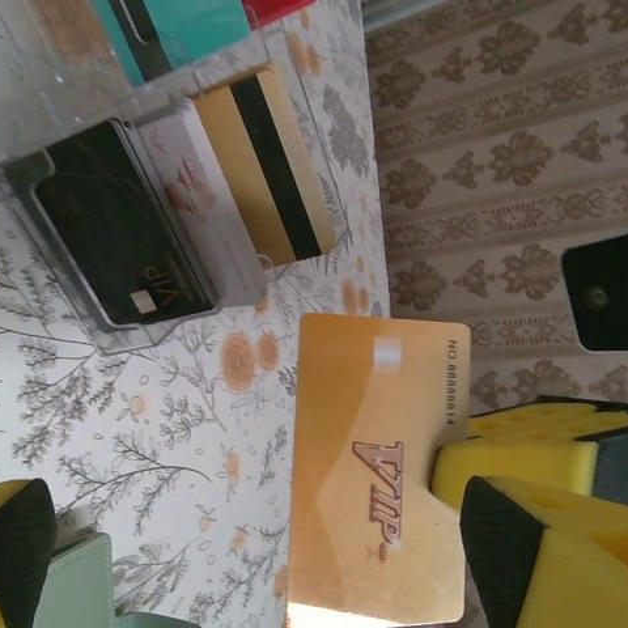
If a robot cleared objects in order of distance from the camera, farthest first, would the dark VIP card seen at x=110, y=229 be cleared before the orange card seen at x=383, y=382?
yes
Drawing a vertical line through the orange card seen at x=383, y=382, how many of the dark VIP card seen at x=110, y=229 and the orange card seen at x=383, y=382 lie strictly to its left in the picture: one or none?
one
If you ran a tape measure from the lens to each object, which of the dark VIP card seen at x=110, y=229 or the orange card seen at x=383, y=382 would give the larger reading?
the dark VIP card
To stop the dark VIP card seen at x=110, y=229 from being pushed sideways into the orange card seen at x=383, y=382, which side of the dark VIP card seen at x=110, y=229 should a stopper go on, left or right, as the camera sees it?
right
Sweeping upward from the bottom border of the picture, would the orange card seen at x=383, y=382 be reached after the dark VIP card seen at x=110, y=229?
no
